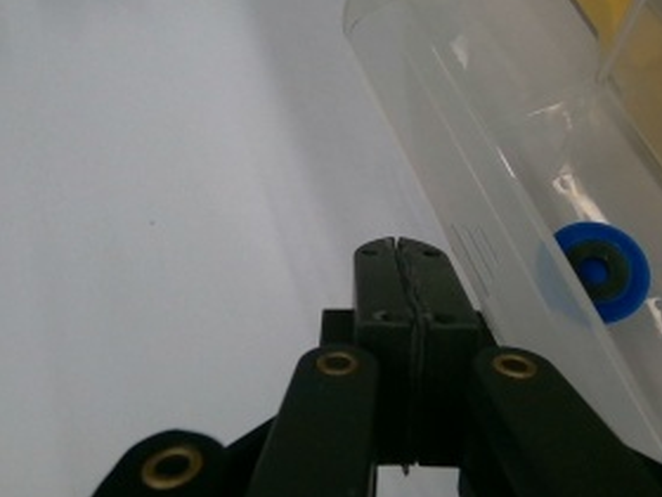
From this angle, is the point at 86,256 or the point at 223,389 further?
the point at 86,256

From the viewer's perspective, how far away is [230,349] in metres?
0.179

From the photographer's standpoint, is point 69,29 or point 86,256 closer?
point 86,256

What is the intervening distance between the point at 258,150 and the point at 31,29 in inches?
5.32

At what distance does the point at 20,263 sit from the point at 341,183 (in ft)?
0.425

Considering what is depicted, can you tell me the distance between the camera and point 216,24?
22.7cm

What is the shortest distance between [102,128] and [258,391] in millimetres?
130

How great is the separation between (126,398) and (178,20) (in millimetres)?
163

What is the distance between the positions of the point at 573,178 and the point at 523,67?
50 millimetres

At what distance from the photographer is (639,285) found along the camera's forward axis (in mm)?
154

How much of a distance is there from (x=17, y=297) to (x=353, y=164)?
0.138 m

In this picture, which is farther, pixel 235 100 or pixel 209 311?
pixel 235 100

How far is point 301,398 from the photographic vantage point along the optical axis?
66 mm

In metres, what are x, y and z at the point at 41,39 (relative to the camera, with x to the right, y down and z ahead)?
(-0.134, -0.097, 0.239)

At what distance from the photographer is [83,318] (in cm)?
19.1

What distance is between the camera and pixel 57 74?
23.1 cm

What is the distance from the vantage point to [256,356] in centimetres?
17.7

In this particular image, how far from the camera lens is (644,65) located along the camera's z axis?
0.174m

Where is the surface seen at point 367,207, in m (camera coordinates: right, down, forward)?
(0.014, -0.015, 0.189)

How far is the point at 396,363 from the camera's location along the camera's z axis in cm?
7.9

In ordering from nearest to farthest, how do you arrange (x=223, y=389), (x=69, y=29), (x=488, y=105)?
(x=223, y=389) < (x=488, y=105) < (x=69, y=29)

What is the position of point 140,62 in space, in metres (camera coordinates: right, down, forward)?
(-0.084, -0.082, 0.226)

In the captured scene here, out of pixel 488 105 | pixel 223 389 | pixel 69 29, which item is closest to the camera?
pixel 223 389
